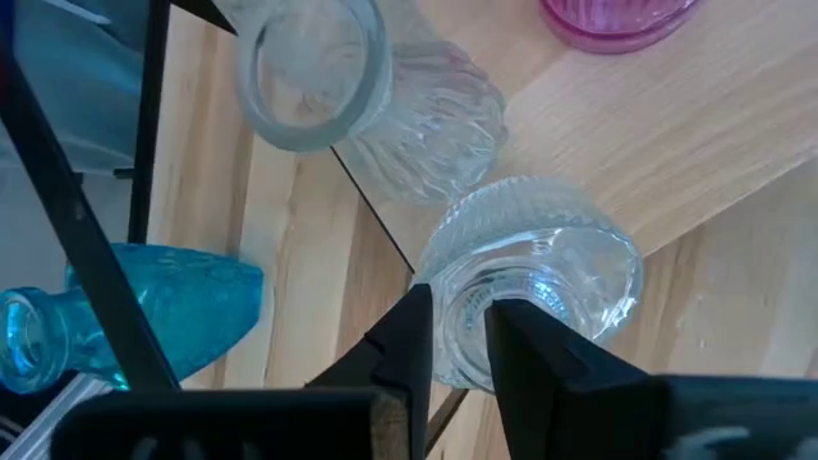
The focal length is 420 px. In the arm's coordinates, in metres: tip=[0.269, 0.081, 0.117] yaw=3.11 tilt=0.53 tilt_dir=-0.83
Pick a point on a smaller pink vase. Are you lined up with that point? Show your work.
Smaller pink vase: at (603, 26)
Going straight down, the gripper lands at: (523, 265)
Offset right in the picture ~ 0.039 m
Offset up in the picture ~ 0.100 m
Picture right, in the arm's axes = (cos(yaw), sin(yaw)) = (cos(3.11), sin(3.11)) = (-1.000, 0.032)
Picture up, in the arm's axes = (-sin(yaw), cos(yaw)) = (-0.032, -1.000)
Move = offset right * picture right + offset up * picture up = 0.039 * (-1.000, 0.032) + 0.100 * (-0.032, -1.000) = (-0.042, -0.099) m
Target = tip + move = (0.269, 0.081) + (-0.042, -0.099) = (0.227, -0.018) m
Distance to move = sqrt((-0.042)**2 + (-0.099)**2) = 0.108 m
Lined up (within 0.02 m)? 0.108 >= 0.02, so no
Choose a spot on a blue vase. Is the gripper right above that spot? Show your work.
Blue vase: at (197, 289)
Going straight down, the gripper lands at: (523, 265)
Offset right in the picture ~ -0.172 m
Offset up in the picture ~ -0.014 m
Picture right, in the arm's axes = (cos(yaw), sin(yaw)) = (cos(3.11), sin(3.11)) = (-1.000, 0.032)
Picture up, in the arm's axes = (-sin(yaw), cos(yaw)) = (-0.032, -1.000)
Move = offset right * picture right + offset up * picture up = -0.172 * (-1.000, 0.032) + (-0.014) * (-0.032, -1.000) = (0.172, 0.008) m
Target = tip + move = (0.269, 0.081) + (0.172, 0.008) = (0.441, 0.089) m
Distance to move = sqrt(0.172**2 + 0.008**2) = 0.172 m
Lined up (within 0.02 m)? 0.172 >= 0.02, so no
